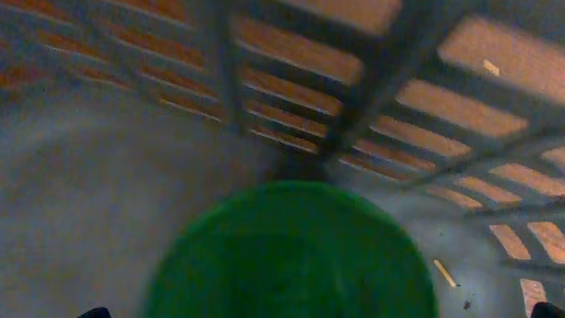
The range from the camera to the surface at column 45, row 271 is 174 millimetres.
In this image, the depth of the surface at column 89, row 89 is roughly 173 millimetres.
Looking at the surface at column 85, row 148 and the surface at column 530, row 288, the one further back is the surface at column 85, row 148.
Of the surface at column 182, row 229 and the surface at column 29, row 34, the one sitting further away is the surface at column 182, row 229.
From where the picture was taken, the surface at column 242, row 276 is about 97 millimetres away.
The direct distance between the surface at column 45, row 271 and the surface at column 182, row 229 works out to 57 millimetres.
